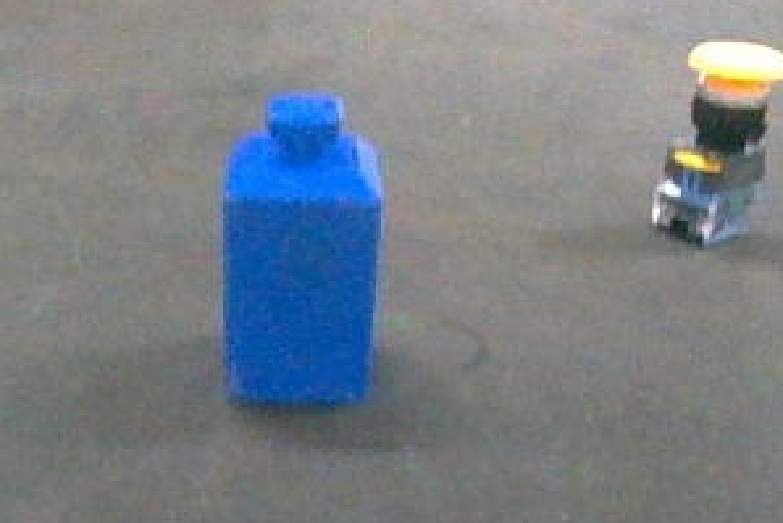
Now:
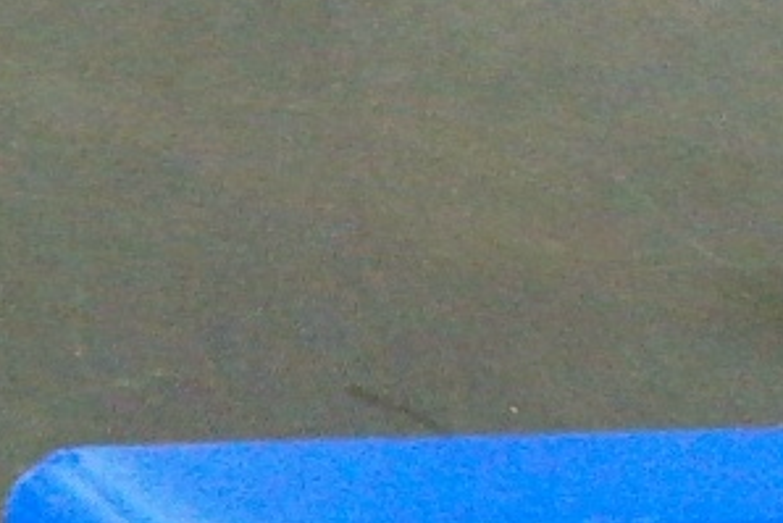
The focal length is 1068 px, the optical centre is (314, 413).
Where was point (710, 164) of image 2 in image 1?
[529, 187]
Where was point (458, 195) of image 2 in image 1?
hidden
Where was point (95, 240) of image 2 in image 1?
[94, 222]
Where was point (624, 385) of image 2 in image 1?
[469, 272]
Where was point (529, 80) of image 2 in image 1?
[400, 157]
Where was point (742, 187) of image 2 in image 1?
[551, 195]
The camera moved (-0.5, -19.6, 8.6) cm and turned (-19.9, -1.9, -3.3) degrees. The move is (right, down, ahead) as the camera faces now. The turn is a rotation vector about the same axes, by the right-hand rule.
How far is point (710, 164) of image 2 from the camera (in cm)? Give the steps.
Match in image 1: (529, 187)
Lens distortion: small
With the camera's turn undone = (529, 187) rotated by (19.9, 1.9, 3.3) degrees = (628, -237)
Disparity in y = -237 − 164 = -401 px
Pixels from centre = -237 − 413 = -650 px
Depth = (focal length × move down − pixels from centre × move ahead) / disparity = (1068 × (-19.6) − (-650) × 8.6) / (-401) = (-20932.8 − (-5590)) / (-401) = -15342.8 / (-401) = 38.3 cm
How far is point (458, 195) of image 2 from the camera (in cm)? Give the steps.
Match in image 1: hidden, so can't triangulate
Depth ≈ 36.6 cm
